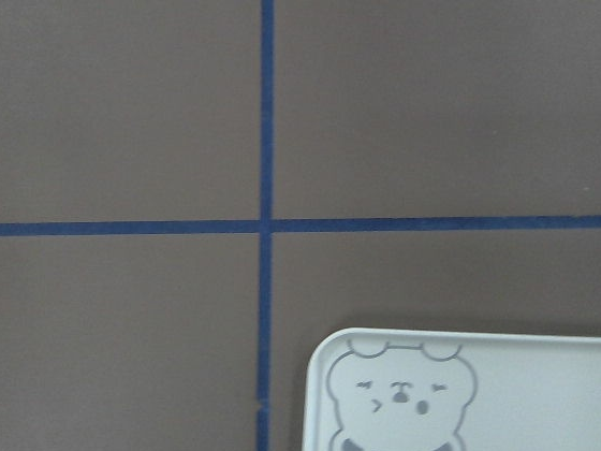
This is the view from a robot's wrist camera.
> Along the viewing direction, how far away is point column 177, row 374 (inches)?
roughly 15.2 inches
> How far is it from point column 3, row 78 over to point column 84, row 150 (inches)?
roughly 3.4 inches
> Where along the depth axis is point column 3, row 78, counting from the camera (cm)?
roughly 38.2 centimeters
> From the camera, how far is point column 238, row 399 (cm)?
roughly 38.7 centimeters
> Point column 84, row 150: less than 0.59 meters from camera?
yes
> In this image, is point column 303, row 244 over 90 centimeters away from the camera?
no
